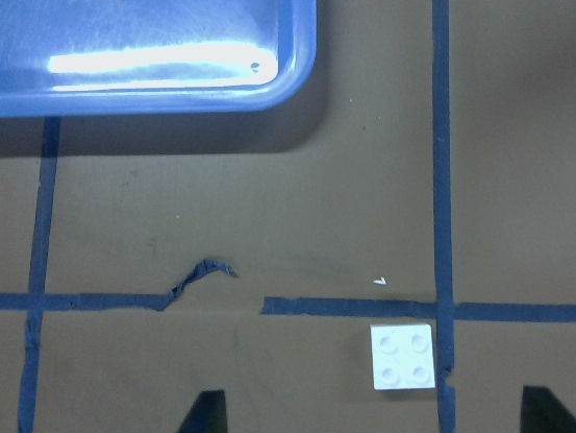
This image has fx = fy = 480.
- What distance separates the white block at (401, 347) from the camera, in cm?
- 25.1 cm.
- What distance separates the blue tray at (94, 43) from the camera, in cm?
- 30.4 cm.
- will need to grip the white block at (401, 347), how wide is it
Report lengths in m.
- 0.031 m.
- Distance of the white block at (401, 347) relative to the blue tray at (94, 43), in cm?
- 26.3 cm.
